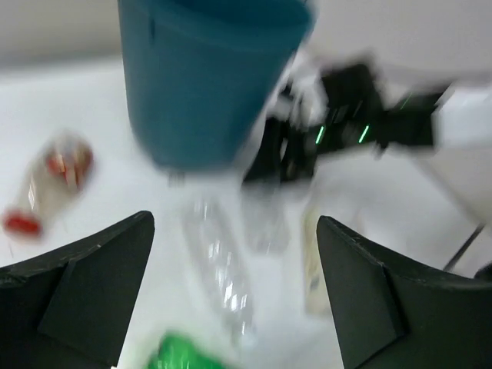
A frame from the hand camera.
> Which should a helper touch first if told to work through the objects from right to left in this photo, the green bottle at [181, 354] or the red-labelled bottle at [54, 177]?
the green bottle
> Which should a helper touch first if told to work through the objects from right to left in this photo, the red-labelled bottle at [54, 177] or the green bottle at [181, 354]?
the green bottle
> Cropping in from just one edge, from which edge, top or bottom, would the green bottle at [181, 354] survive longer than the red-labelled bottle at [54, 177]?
top
